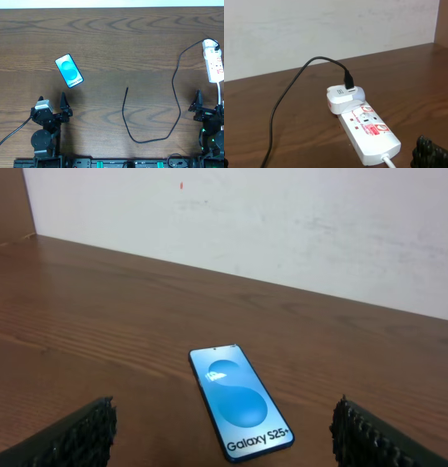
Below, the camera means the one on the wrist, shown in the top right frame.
Q: Is the charger near column 345, row 99 less than 150 mm away from the gripper tips or not? True or false?
A: false
Q: How much reach is still needed along the approach axis to get level with the socket near column 365, row 128? (in mm) Reply in plain English.
A: Along the gripper's pointing direction, the socket near column 365, row 128 lies ahead of the fingertips by 185 mm.
Q: In the left-right direction, how far is the socket near column 365, row 128 from the fingers? (in mm) Reply in plain English.
A: The left-right offset of the socket near column 365, row 128 with respect to the end effector is 79 mm to the right.
